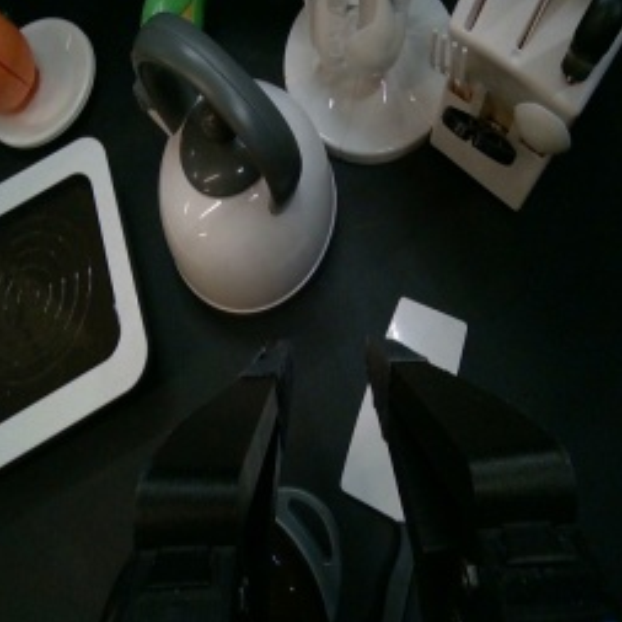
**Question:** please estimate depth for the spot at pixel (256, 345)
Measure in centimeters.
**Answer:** 25.9 centimeters

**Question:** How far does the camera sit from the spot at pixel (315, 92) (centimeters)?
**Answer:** 28.5 centimeters

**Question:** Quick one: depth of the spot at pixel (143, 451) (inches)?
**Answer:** 9.9 inches

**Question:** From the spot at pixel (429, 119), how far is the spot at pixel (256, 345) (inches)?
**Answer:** 6.6 inches

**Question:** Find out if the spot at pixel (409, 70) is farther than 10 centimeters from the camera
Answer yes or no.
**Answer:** yes

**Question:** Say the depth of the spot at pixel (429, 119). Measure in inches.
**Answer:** 10.6 inches

